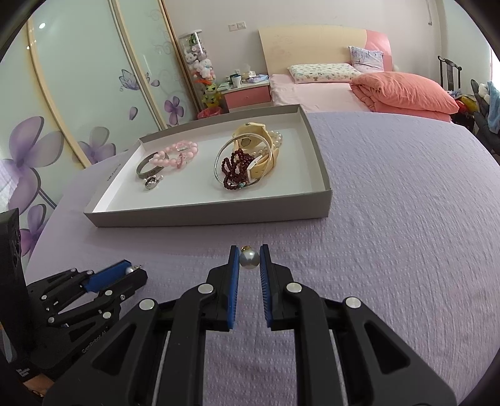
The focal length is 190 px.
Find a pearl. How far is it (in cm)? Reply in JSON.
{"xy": [249, 257], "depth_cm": 11.9}
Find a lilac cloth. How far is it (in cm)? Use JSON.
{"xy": [408, 239], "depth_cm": 12.9}
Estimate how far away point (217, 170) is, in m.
0.251
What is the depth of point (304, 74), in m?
1.338
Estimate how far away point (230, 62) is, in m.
1.668
